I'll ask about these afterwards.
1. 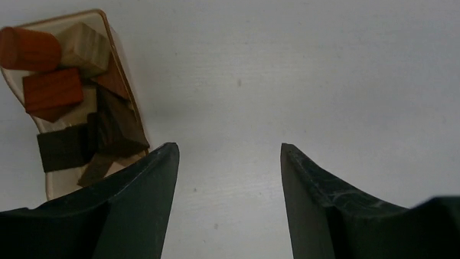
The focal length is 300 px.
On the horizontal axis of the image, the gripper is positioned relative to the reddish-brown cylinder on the right.
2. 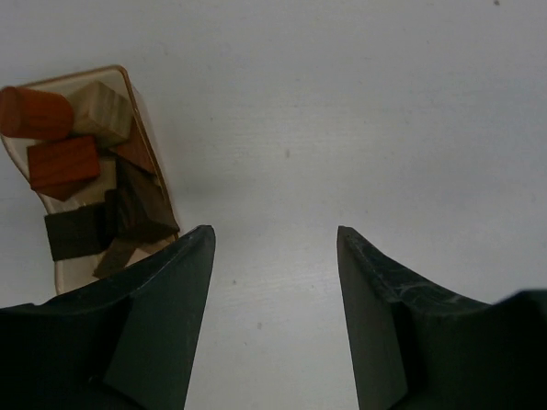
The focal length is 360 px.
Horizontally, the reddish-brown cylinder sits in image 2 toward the left.
